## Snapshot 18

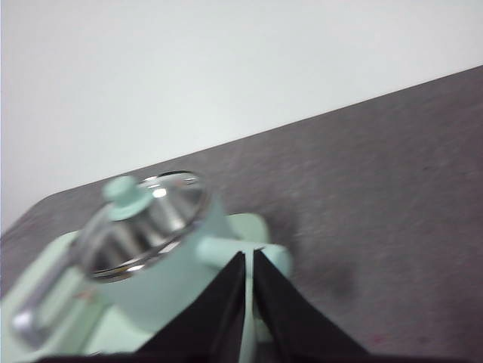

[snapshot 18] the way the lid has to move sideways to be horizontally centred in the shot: right.
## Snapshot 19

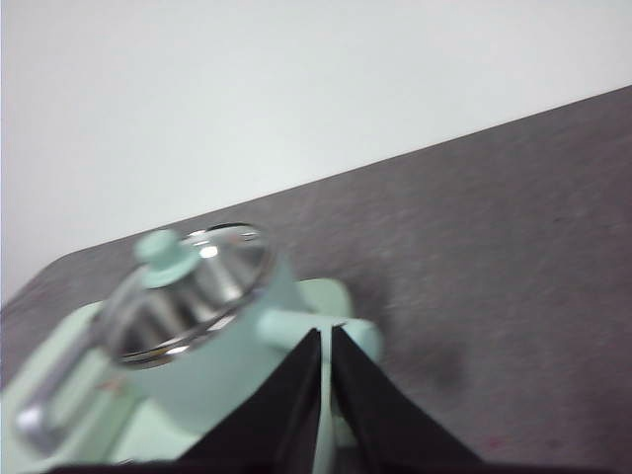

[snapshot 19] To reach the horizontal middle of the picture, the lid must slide right.
